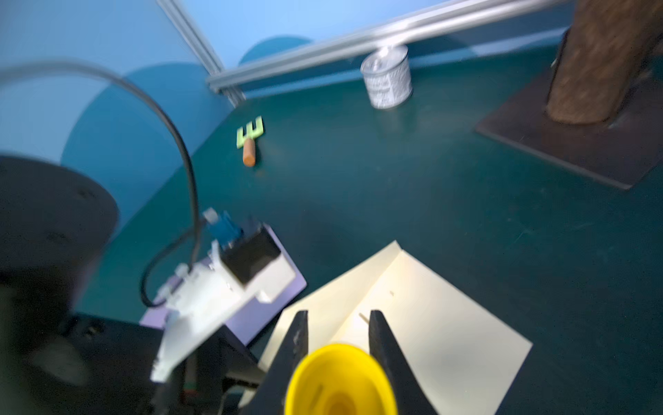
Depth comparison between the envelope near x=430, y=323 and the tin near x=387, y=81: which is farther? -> the tin
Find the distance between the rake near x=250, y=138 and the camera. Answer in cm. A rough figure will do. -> 56 cm
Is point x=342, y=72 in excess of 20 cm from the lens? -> yes
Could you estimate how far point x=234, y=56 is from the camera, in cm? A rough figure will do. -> 66 cm
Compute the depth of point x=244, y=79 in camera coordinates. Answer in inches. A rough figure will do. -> 25 in
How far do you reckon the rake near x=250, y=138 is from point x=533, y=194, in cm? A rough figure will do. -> 53 cm
